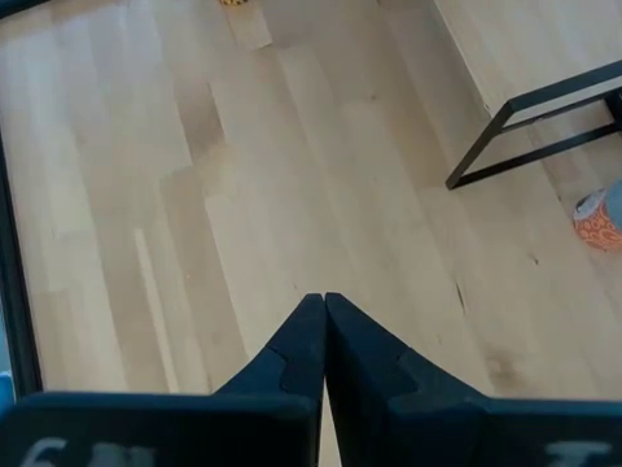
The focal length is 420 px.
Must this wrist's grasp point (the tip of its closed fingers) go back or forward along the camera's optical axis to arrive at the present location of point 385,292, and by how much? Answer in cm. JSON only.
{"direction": "forward", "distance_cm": 35.4}

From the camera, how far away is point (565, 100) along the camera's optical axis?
32.0cm

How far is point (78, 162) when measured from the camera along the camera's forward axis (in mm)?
518

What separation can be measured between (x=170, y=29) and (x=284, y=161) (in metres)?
0.251

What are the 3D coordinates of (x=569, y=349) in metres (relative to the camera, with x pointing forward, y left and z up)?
(0.442, -0.263, -0.118)

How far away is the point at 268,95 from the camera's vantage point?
20.56 inches

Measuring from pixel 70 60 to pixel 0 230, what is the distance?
9.75 inches

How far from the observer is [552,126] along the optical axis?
0.493 meters

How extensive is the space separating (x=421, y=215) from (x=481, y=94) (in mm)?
161

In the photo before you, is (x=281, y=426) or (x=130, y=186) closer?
(x=281, y=426)

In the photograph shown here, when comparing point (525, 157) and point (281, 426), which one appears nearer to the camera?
point (281, 426)

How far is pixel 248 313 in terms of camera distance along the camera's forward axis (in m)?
0.466

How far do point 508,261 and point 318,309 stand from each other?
0.427 m

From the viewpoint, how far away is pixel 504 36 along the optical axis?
0.358m

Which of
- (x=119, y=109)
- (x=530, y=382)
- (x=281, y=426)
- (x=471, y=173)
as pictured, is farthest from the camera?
(x=119, y=109)

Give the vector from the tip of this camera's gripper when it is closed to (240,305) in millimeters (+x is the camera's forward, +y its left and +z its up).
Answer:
(359, 82, -61)

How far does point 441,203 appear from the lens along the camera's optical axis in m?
0.482

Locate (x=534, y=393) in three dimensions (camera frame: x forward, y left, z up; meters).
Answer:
(0.435, -0.225, -0.162)

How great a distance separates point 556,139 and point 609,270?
0.500 ft

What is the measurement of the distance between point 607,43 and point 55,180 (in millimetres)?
593

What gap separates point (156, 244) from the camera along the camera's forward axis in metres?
0.489

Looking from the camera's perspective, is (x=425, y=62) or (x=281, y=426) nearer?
(x=281, y=426)

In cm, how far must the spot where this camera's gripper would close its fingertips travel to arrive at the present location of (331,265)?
36.4

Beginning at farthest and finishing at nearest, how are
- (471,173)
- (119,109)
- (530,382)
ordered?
(119,109) > (471,173) > (530,382)

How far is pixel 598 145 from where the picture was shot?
487 mm

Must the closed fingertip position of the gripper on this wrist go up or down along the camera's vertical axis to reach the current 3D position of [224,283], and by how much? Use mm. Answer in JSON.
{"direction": "down", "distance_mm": 37}

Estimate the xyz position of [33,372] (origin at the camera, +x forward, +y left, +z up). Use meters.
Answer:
(0.455, 0.319, -0.160)
